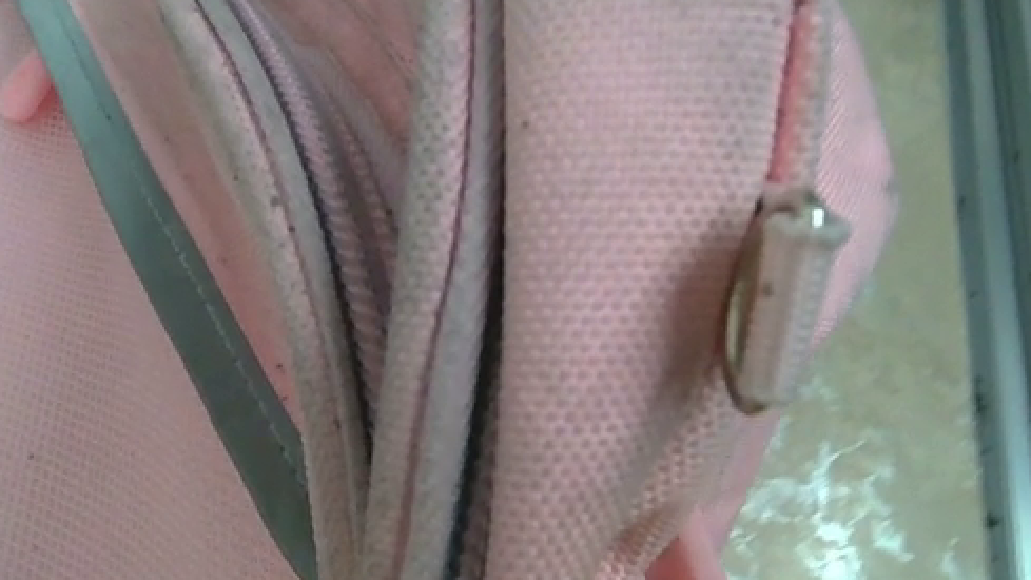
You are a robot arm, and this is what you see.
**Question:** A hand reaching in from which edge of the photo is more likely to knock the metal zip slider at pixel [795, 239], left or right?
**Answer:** Right

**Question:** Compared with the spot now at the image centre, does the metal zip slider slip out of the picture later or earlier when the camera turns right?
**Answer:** Later

